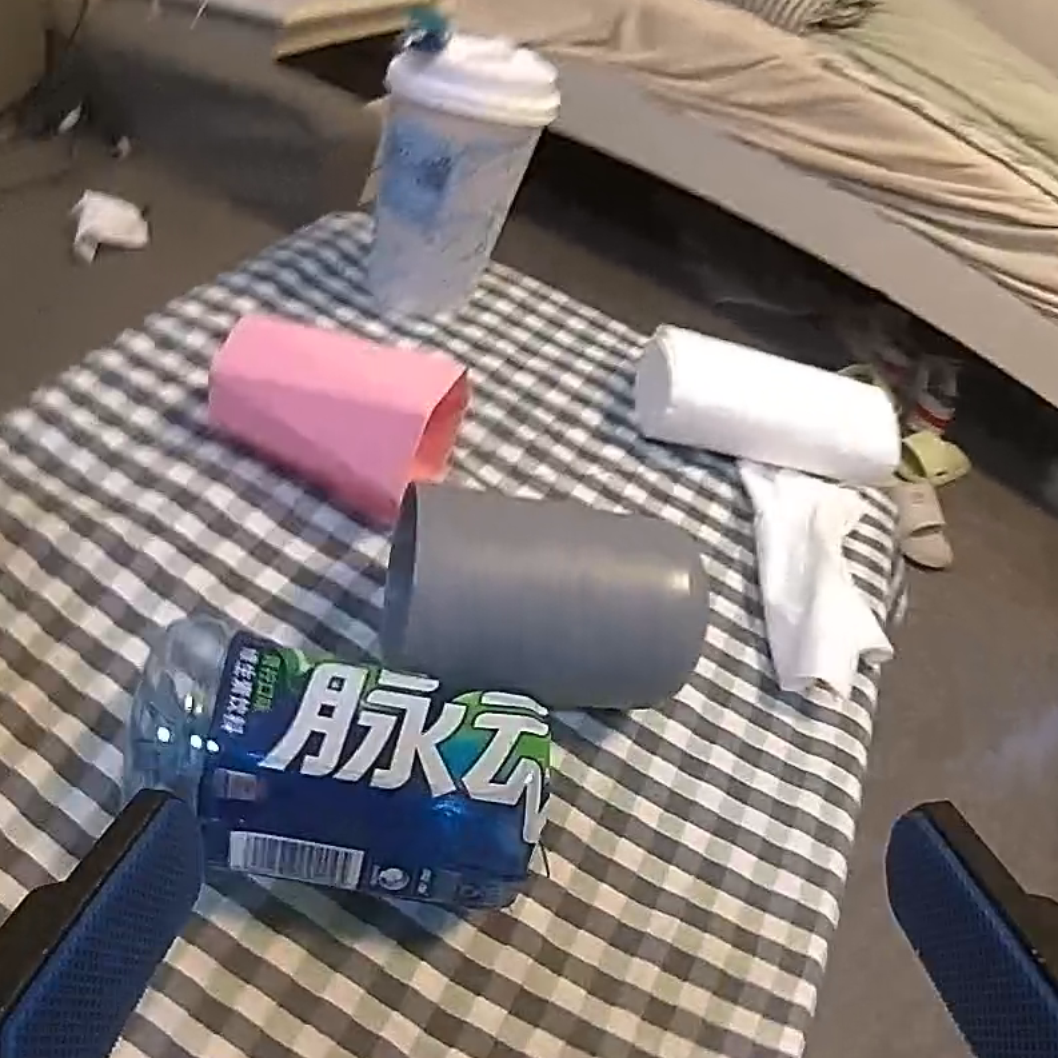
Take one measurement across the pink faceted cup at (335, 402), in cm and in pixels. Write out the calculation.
Actual size ≈ 6.1 cm
Endpoints: (314, 486), (352, 335)
Size in pixels = sqrt((352 - 314)^2 + (486 - 335)^2) = 156 px
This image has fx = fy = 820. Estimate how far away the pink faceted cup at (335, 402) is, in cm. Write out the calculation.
Distance = focal length * actual size / size in pixels = 820 * 6.1 / 156 = 32.1 cm
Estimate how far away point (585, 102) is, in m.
1.36
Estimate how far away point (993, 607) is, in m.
1.28
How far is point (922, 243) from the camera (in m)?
1.29
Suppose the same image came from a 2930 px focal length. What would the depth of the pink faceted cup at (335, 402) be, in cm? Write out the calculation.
Distance = focal length * actual size / size in pixels = 2930 * 6.1 / 156 = 114.6 cm
